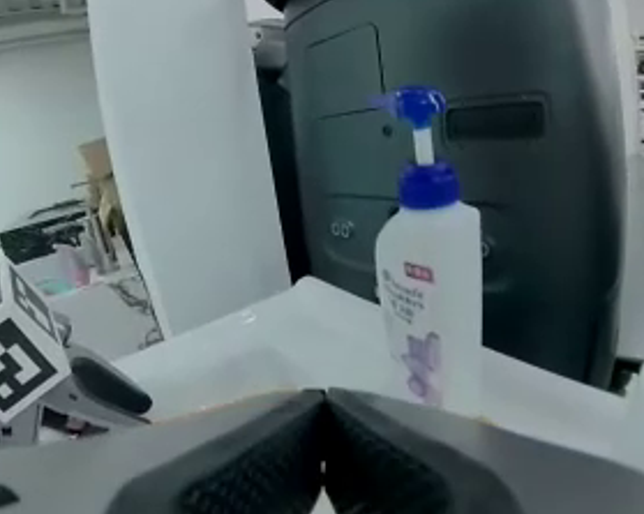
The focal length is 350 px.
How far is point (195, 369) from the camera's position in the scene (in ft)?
1.272

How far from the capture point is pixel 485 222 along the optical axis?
412 millimetres

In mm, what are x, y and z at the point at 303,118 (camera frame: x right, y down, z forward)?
(-33, -244, 582)

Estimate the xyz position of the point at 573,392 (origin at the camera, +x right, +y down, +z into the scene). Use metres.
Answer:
(0.197, 0.111, 0.234)

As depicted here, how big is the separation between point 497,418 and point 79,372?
1.175ft

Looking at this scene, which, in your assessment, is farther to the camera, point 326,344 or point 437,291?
point 326,344

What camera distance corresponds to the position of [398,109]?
18.4 cm

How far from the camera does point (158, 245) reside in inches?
20.19

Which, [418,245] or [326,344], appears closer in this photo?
[418,245]

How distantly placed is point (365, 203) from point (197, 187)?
270 mm

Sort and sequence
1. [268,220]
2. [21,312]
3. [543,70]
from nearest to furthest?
[21,312] < [543,70] < [268,220]

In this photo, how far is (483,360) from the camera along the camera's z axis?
29.8cm

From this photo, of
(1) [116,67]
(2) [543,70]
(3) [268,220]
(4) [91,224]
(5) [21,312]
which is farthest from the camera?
(4) [91,224]

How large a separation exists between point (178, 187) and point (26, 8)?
12.984ft

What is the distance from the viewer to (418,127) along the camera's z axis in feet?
0.619

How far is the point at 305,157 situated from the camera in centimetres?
61.1

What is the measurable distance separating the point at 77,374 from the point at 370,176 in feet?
1.451

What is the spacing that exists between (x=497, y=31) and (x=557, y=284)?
31.2 centimetres

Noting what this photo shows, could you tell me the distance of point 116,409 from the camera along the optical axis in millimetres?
265

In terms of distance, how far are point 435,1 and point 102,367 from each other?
1.802 ft

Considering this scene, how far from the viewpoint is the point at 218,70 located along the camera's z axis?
0.502 metres

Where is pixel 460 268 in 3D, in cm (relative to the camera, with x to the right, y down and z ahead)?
(8.4, 0.8, 20.4)

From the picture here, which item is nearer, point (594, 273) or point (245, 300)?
point (594, 273)
